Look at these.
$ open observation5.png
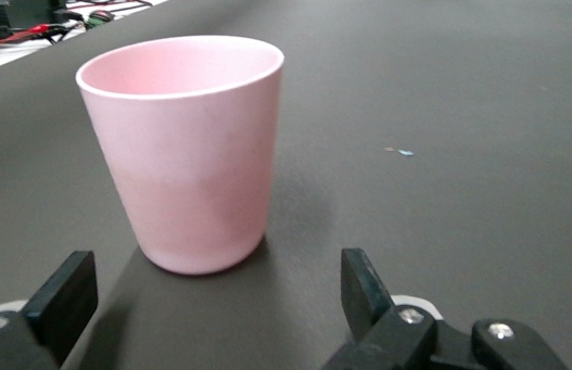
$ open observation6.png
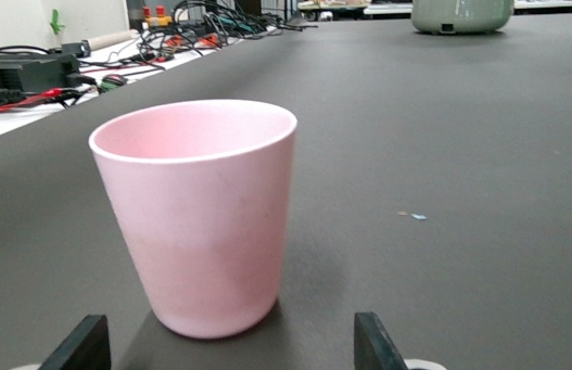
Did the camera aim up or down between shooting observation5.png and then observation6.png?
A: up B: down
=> A: up
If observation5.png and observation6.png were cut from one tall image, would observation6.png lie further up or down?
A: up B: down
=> A: up
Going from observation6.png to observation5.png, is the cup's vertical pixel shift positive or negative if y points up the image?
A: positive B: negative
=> A: positive
